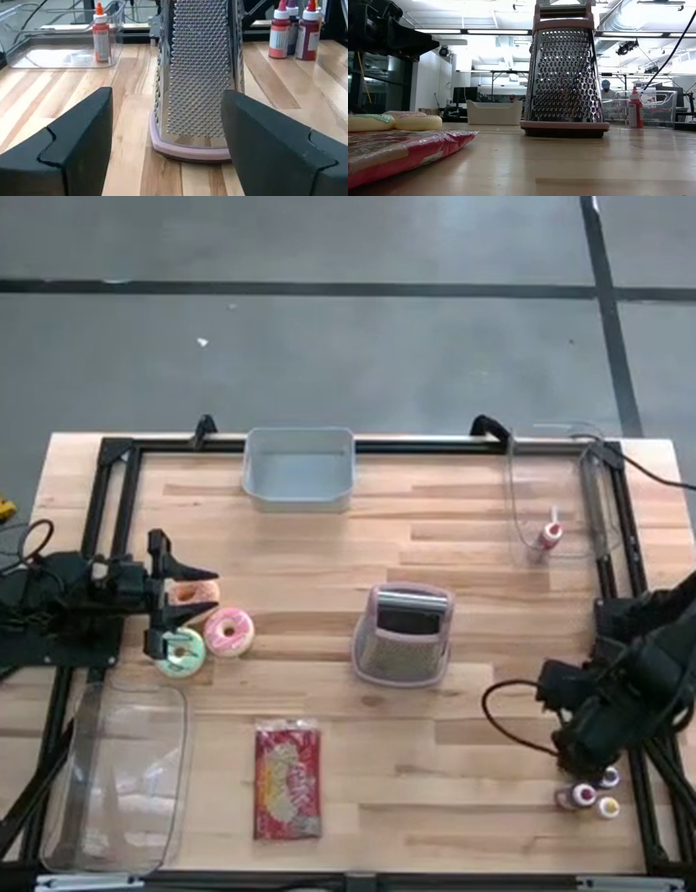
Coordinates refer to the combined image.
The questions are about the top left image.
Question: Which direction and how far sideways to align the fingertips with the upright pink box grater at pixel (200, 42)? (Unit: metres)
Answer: right 0.049 m

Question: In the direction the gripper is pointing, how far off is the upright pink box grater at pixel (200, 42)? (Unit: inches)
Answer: roughly 8.2 in

